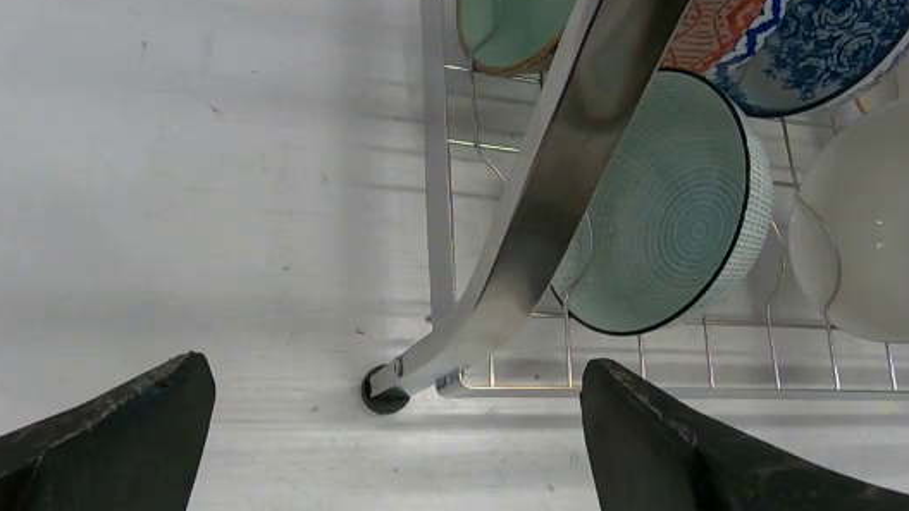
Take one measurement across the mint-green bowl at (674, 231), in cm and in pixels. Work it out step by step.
Physical size ≈ 9.6 cm
Opposite edges: (621, 335), (734, 108)
Size in pixels = √((734 − 621)² + (335 − 108)²) = 254 px
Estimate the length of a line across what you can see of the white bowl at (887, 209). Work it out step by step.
Physical size ≈ 11.3 cm
Opposite edges: (884, 107), (884, 341)
Size in pixels = 341 − 107 = 234 px
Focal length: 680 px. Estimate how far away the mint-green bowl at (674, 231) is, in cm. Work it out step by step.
Depth = focal length × physical size ÷ size in pixels = 680 × 9.6 ÷ 254 = 25.7 cm
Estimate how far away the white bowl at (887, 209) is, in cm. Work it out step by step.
Depth = focal length × physical size ÷ size in pixels = 680 × 11.3 ÷ 234 = 32.8 cm
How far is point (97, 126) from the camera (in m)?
0.319
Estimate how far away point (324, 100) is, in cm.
35.4
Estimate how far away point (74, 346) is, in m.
0.292
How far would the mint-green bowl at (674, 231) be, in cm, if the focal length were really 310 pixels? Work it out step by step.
Depth = focal length × physical size ÷ size in pixels = 310 × 9.6 ÷ 254 = 11.7 cm
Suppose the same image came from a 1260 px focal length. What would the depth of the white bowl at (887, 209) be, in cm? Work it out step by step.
Depth = focal length × physical size ÷ size in pixels = 1260 × 11.3 ÷ 234 = 60.8 cm
